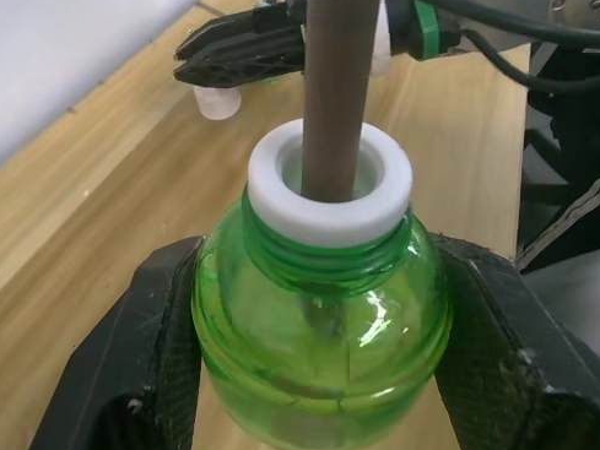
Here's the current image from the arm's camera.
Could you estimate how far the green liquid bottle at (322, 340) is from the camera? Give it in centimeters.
Maybe 6.9cm.
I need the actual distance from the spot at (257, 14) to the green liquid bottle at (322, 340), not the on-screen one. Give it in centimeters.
22.7cm or so.
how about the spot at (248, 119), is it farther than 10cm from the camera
Yes
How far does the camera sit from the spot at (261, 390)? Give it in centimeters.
About 7.2cm from the camera.
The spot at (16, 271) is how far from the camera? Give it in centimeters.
About 21.9cm from the camera.
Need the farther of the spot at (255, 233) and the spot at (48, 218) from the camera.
The spot at (48, 218), it's more distant.
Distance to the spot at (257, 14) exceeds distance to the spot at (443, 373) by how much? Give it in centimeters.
Looks like 17.1cm.
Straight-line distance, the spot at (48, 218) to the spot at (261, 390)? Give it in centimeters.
It comes to 21.2cm.
